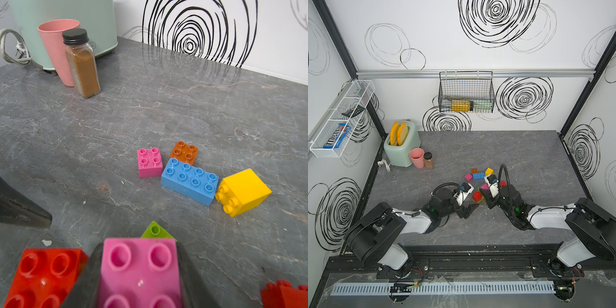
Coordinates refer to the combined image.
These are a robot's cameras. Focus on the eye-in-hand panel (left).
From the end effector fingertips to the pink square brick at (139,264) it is 2.8 cm.
